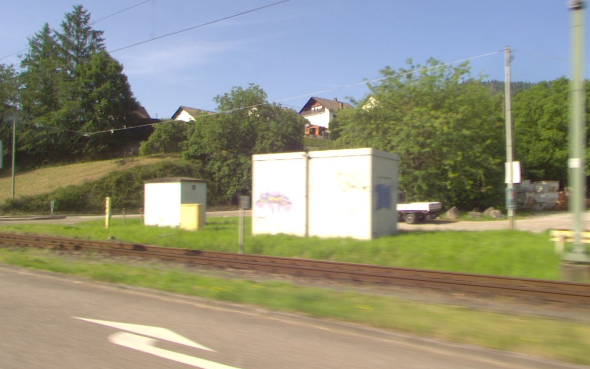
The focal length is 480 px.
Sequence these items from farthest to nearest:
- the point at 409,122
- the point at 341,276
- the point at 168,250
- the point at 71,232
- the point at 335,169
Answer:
the point at 409,122 → the point at 71,232 → the point at 335,169 → the point at 168,250 → the point at 341,276

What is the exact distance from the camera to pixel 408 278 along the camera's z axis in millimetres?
8400

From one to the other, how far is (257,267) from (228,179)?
48.3m

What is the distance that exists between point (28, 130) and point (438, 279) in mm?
66809

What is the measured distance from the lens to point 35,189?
163 ft

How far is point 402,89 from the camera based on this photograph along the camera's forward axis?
36.6 metres

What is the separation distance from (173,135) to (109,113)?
983cm

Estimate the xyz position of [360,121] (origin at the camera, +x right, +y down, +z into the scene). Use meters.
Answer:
(5.43, -5.03, 39.80)

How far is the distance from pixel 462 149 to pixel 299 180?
22.5m

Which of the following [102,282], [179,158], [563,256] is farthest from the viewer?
[179,158]

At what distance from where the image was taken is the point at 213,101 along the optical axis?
60241 mm

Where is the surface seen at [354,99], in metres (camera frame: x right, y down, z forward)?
(4.85, -6.60, 38.93)

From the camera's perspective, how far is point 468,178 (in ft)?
141

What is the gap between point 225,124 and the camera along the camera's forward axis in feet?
189

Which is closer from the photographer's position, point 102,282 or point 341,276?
point 102,282

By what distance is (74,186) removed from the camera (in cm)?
4917

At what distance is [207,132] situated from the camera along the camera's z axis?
5807cm

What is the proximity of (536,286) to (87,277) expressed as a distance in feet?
26.1

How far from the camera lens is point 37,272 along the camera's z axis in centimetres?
933

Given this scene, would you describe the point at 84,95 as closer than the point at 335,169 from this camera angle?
No

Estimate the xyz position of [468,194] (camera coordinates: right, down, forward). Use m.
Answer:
(15.40, 0.87, 42.07)

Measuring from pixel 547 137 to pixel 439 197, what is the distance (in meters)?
21.8

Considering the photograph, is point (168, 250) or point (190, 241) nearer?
point (168, 250)
